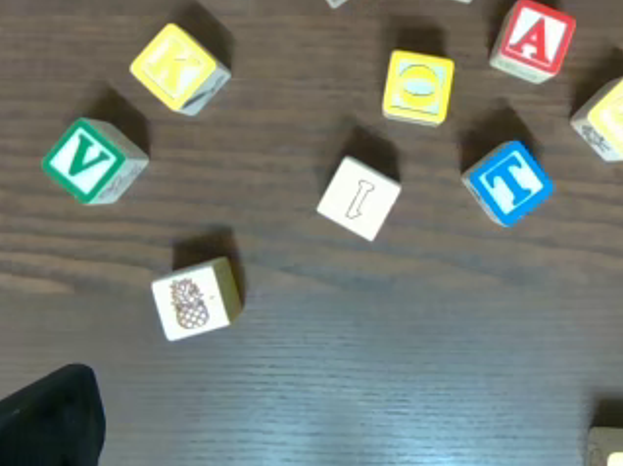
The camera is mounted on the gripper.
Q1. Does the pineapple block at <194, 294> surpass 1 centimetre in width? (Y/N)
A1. Y.

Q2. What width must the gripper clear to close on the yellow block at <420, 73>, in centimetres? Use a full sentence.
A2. The real-world width of the yellow block at <420, 73> is close to 3.0 centimetres.

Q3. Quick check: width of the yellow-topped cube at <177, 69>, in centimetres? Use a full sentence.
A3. Edge to edge, the yellow-topped cube at <177, 69> spans 3.7 centimetres.

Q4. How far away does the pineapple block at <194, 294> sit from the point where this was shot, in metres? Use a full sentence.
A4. The pineapple block at <194, 294> lies at roughly 0.296 metres from the camera.

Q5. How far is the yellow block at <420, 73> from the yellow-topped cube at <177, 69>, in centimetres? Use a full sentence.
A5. The direct distance between the yellow block at <420, 73> and the yellow-topped cube at <177, 69> works out to 11.3 centimetres.

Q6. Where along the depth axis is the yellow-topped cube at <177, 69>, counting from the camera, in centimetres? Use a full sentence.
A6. In camera coordinates, the yellow-topped cube at <177, 69> has a depth of 29.4 centimetres.

